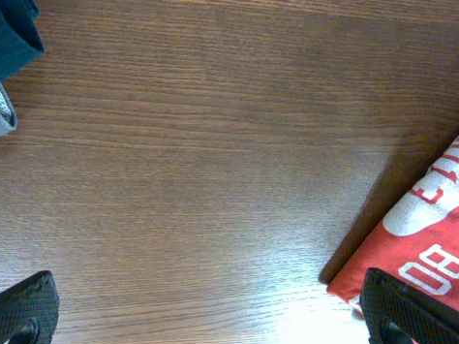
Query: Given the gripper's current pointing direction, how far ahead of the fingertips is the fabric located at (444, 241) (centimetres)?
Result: 13.8 cm
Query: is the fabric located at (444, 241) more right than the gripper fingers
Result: Yes
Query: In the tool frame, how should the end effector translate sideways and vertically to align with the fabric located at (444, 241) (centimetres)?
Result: Right by 19.5 cm, down by 9.2 cm
